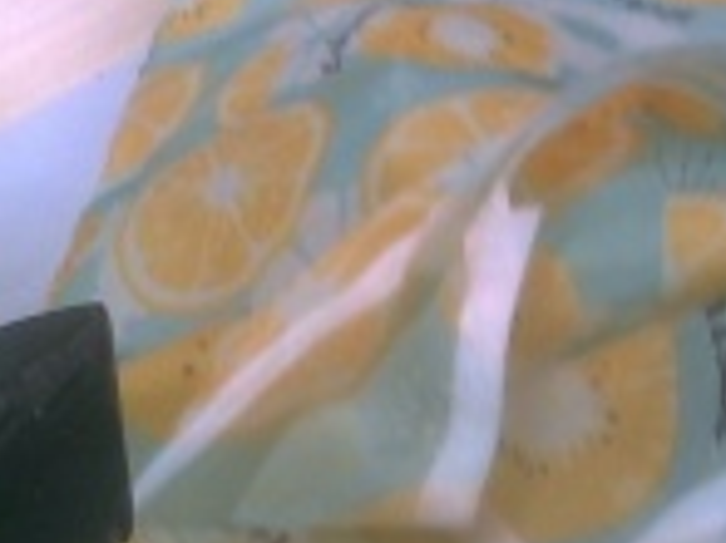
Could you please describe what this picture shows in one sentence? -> A blurry close-up shows a rumpled fabric item printed with orange and yellow fruit slices on a blue-green background, with two pale strips lying across it and a dark gripper part at the lower left.
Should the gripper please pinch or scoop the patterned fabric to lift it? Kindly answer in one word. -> Pinch
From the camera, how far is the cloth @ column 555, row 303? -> 16.4 cm, roughly.
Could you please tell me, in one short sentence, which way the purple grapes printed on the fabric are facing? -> The fabric is printed with orange and yellow fruit slices, not purple grapes.
